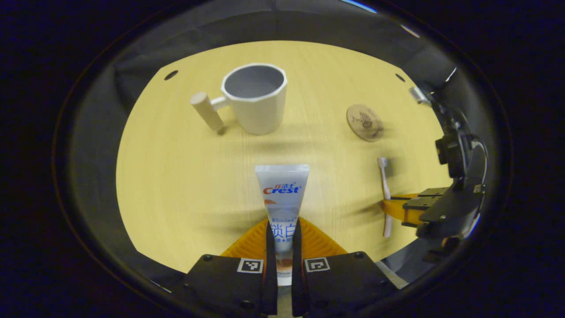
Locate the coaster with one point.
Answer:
(364,122)

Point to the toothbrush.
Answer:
(385,189)

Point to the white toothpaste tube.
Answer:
[283,194]

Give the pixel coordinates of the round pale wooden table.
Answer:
[177, 177]

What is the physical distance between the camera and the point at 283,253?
10.3 centimetres

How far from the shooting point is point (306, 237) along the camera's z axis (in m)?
0.10

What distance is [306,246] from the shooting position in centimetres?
8.9

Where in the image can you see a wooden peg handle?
(206, 111)

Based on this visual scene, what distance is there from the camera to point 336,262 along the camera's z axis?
5.7 cm

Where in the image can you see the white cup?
[255, 103]
